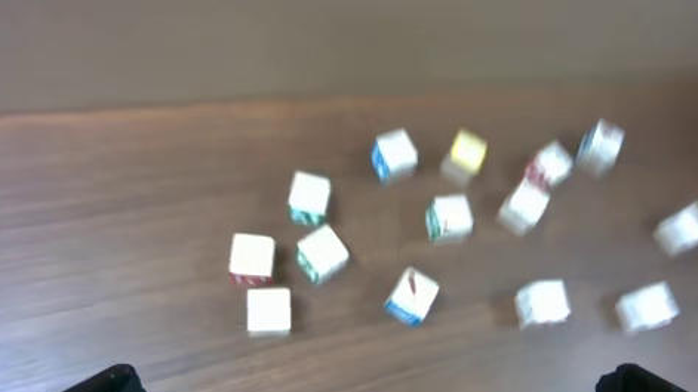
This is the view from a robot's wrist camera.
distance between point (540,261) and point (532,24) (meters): 0.222
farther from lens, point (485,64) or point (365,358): point (485,64)
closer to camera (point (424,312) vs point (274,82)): point (424,312)
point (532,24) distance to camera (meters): 0.447
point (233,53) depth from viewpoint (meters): 0.408
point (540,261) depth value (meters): 0.428
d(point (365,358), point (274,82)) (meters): 0.258
